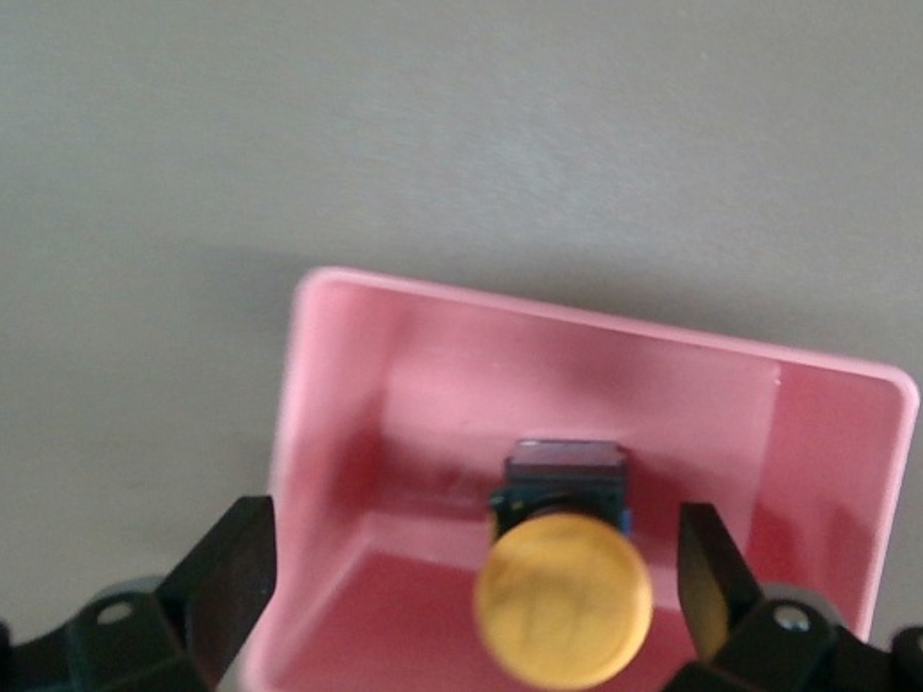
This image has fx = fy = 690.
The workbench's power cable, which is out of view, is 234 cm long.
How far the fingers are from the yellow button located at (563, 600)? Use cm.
2.7 centimetres
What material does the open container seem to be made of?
Pink plastic
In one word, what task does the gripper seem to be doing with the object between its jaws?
Grasping
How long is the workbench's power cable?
234 cm
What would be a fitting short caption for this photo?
Gripper over a yellow-topped object in a pink bin
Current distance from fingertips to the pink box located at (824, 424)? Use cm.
10.1 centimetres
